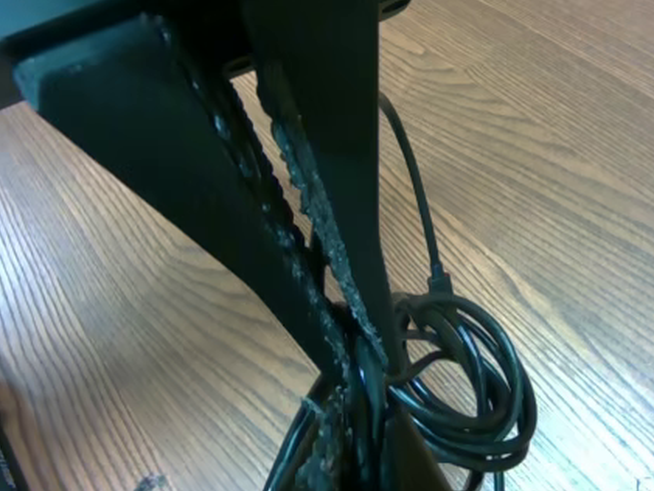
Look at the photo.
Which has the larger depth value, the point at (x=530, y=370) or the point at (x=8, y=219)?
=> the point at (x=8, y=219)
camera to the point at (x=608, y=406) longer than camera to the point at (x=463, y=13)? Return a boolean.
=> false
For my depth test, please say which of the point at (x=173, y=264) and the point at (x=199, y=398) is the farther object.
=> the point at (x=173, y=264)
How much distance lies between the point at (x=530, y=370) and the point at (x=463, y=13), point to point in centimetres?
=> 37.3 cm
